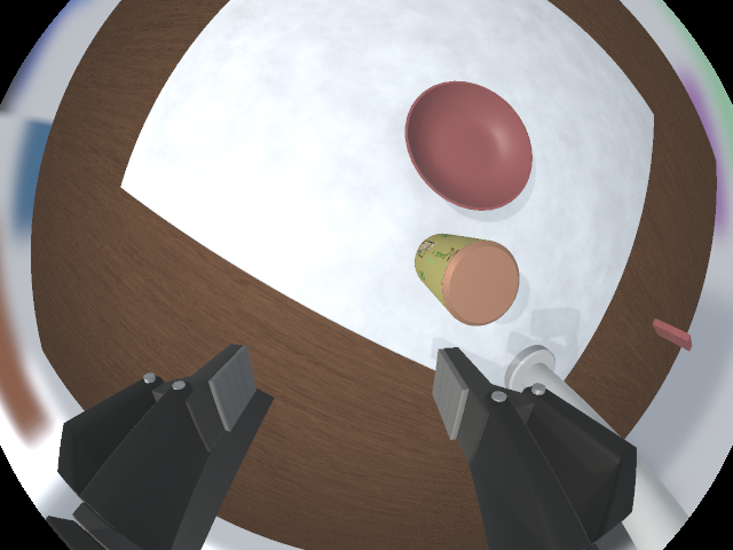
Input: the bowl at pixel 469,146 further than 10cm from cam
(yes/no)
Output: Yes.
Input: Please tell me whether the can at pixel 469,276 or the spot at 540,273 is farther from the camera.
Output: spot at 540,273
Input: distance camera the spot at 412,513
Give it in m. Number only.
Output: 1.685
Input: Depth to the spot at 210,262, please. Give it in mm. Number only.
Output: 1199
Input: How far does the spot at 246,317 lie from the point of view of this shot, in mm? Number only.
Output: 1258
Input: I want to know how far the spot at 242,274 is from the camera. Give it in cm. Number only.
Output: 120.9
